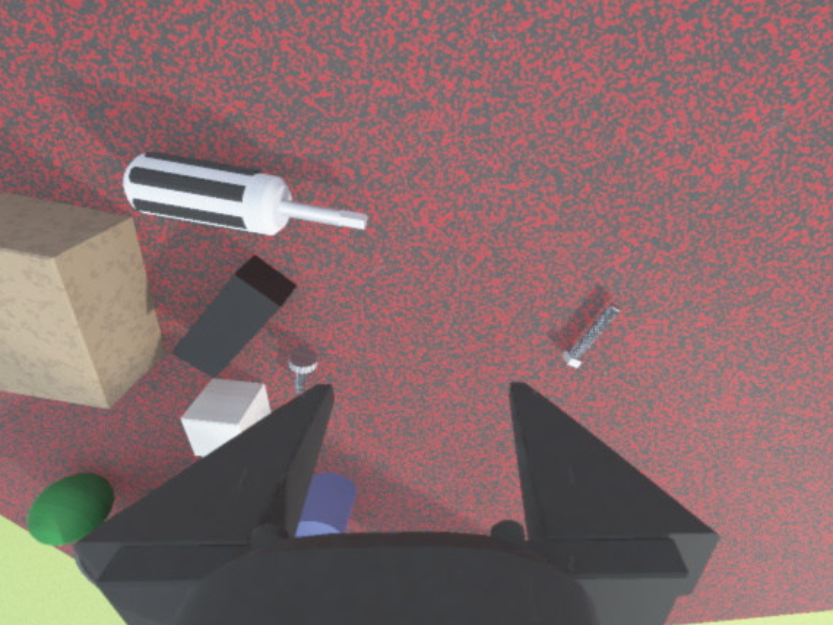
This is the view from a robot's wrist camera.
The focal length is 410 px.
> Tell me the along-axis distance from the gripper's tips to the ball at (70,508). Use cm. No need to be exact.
about 8 centimetres
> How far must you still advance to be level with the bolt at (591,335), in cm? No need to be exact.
about 7 centimetres
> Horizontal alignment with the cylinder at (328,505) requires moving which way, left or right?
left
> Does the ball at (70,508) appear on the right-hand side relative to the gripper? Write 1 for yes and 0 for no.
0
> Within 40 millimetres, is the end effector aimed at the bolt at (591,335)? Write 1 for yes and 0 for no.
0
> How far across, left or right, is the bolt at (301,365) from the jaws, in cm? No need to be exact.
left 7 centimetres
